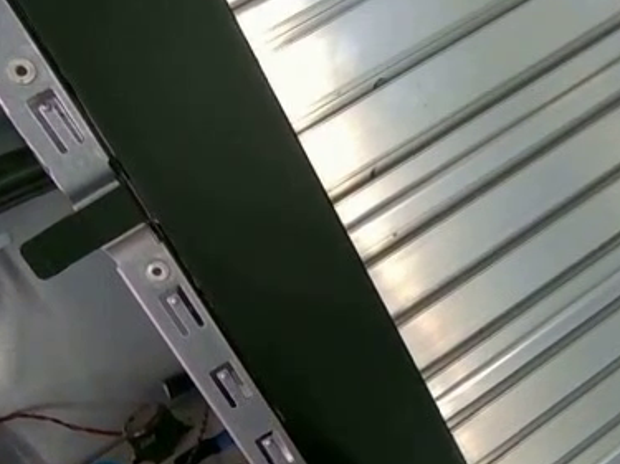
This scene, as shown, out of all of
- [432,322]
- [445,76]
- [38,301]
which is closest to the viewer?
[38,301]

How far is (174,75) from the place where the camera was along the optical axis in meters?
0.136

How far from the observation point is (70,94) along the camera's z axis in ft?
0.440

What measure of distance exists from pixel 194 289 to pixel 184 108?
1.58 inches

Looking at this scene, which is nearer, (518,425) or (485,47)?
(485,47)

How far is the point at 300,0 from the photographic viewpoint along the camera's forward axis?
1.049 feet

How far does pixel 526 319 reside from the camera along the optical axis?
1.290ft

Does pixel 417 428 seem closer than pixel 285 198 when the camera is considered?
No

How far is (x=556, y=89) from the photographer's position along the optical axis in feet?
1.216

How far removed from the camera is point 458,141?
0.358 m

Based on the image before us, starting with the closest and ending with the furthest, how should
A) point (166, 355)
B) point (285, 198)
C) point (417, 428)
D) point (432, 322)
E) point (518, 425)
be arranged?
1. point (285, 198)
2. point (417, 428)
3. point (166, 355)
4. point (432, 322)
5. point (518, 425)

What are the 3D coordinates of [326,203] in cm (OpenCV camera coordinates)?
(0.4, -0.6, 15.0)

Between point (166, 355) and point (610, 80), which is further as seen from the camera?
point (610, 80)

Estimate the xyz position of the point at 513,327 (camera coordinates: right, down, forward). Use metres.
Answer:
(0.124, 0.058, 0.391)

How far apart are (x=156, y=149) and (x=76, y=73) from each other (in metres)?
0.020

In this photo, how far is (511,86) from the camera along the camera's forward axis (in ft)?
1.186

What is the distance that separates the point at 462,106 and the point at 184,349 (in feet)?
0.823

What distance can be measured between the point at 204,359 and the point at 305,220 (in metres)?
0.040

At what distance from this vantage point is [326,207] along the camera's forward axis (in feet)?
0.492

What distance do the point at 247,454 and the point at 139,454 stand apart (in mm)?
147

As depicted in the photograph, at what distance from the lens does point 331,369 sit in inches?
6.21

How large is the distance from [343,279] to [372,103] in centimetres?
20.1

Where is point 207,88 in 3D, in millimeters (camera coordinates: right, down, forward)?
(-21, -29, 138)
